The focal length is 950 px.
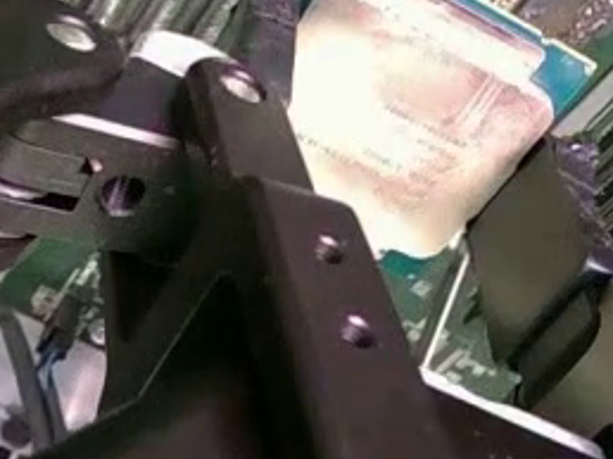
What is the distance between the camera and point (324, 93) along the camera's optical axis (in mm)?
143

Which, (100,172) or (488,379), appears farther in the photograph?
(488,379)

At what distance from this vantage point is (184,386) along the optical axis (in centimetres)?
7.6

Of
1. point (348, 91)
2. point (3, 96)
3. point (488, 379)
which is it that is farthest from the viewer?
point (488, 379)

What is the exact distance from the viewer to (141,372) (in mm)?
98

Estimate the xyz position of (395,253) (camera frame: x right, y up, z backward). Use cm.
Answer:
(1.6, -0.4, -16.8)

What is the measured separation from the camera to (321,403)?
2.74 inches

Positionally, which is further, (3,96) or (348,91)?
(348,91)

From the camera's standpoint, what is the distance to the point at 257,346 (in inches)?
3.10

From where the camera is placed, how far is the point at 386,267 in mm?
171

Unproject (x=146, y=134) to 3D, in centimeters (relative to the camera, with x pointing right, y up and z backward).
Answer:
(-1.8, 1.0, -10.3)

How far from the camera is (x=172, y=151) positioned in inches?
4.10

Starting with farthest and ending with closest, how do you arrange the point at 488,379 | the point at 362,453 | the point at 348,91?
the point at 488,379, the point at 348,91, the point at 362,453

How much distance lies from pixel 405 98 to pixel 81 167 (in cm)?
5.8

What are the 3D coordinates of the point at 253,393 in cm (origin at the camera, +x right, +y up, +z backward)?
(-0.4, -1.3, -7.7)

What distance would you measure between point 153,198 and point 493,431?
45 mm

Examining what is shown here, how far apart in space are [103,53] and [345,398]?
5.3 cm

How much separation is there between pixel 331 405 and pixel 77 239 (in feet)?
0.155

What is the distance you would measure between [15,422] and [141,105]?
0.225 metres

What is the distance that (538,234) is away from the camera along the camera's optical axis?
14.0 centimetres

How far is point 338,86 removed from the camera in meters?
0.142
